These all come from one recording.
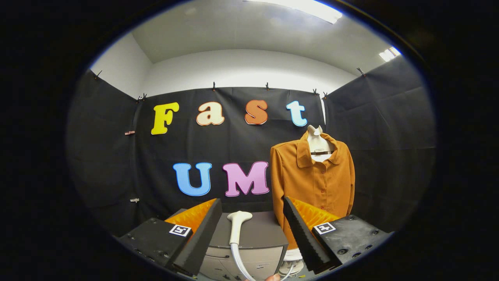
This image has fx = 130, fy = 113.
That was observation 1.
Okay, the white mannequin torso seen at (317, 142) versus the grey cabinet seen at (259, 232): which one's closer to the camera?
The grey cabinet.
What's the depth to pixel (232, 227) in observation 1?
~0.422 m.
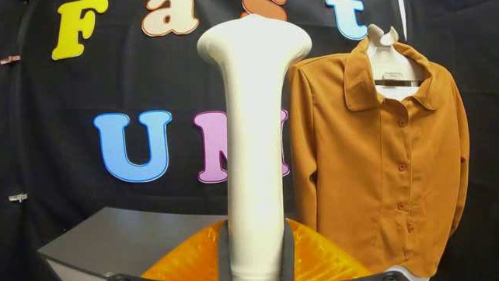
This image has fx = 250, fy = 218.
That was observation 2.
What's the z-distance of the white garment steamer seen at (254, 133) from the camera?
~0.132 m.
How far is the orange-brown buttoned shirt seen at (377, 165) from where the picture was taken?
~0.453 m.
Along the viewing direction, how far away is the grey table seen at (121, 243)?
~0.452 m.
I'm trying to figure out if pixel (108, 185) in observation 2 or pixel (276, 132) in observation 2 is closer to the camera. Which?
Pixel (276, 132) in observation 2.
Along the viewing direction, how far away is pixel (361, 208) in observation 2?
~0.456 m.
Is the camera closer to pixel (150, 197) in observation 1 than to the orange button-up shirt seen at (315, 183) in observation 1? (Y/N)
N.
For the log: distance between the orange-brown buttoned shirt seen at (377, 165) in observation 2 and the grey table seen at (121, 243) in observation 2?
~0.556 m.
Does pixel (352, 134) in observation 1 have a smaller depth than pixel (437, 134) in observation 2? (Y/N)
N.
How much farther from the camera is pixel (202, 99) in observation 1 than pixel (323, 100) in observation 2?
0.550 m.
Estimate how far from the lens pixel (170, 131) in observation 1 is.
~0.904 m.
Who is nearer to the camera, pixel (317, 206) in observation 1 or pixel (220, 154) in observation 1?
Pixel (317, 206) in observation 1.
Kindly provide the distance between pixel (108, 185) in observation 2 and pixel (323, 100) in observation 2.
~0.922 m.
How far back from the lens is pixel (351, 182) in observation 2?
~0.453 m.
